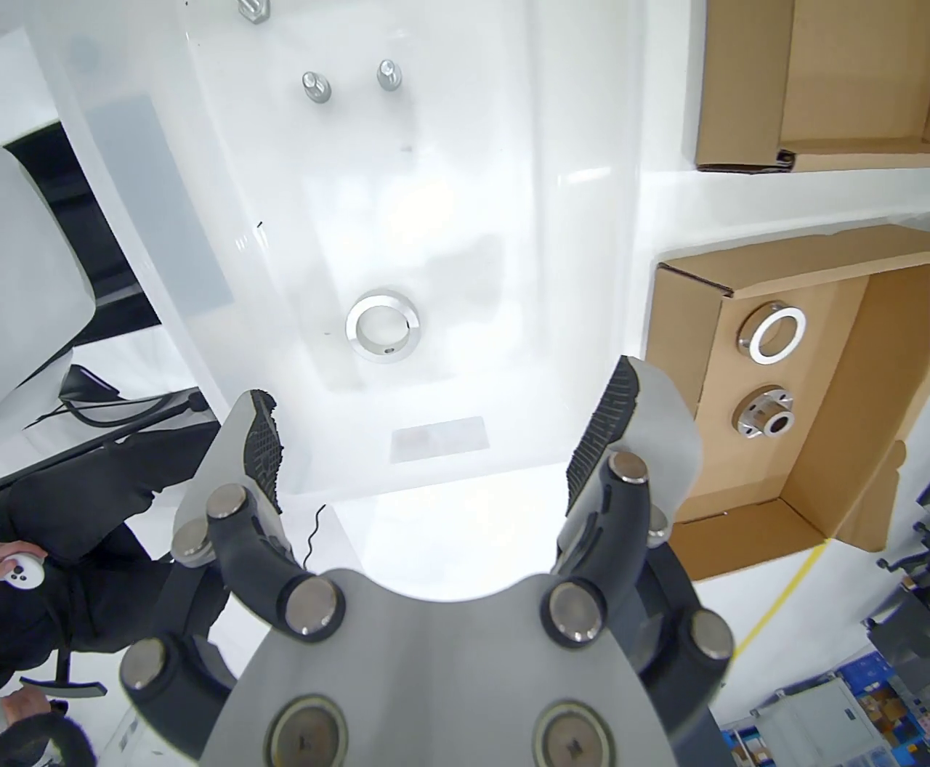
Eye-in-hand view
Operator: What is the depth value of the flanged hub at [764, 413]?
Robot: 29.8 cm
Operator: Check whether the width of the flanged hub at [764, 413] is under 7 cm. Reply YES or NO.
Robot: YES
